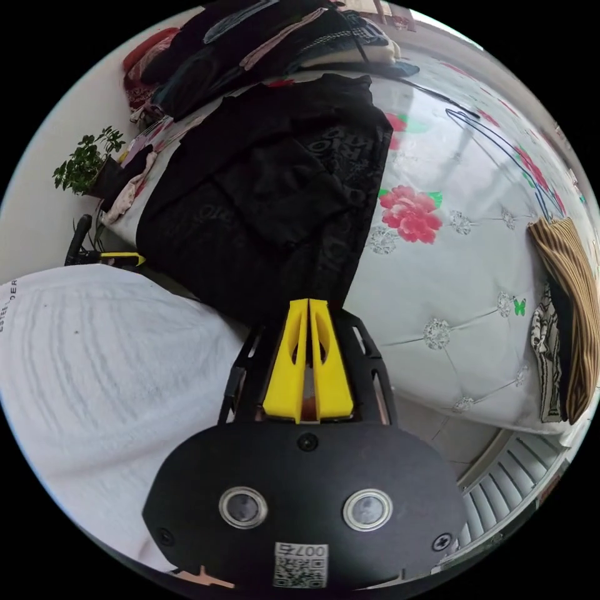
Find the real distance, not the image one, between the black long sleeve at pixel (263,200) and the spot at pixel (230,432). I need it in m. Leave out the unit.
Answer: 0.250
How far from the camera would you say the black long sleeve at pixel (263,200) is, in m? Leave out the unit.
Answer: 0.212
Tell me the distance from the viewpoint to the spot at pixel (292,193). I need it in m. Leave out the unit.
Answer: 0.199
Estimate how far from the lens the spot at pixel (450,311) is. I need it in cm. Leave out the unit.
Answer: 15.3
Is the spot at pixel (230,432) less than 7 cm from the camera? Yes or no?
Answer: yes
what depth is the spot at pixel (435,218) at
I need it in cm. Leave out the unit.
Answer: 16.1
